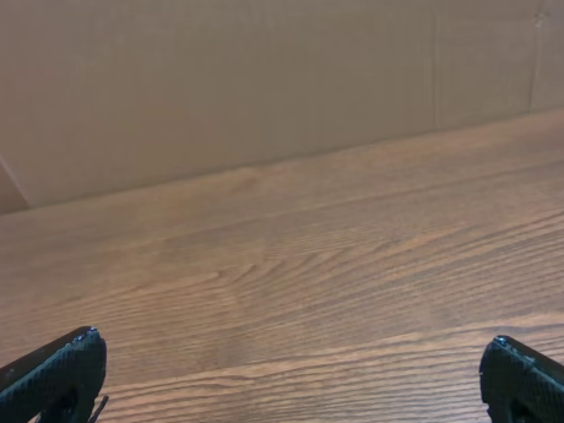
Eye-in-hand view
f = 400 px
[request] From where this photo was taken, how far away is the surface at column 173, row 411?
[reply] 28.1 cm
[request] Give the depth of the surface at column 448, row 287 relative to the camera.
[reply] 32.6 cm
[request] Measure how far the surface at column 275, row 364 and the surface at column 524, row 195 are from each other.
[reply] 31.7 cm
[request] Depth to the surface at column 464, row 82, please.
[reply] 56.7 cm
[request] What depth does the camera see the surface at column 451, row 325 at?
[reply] 29.2 cm
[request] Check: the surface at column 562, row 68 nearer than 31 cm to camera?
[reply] no
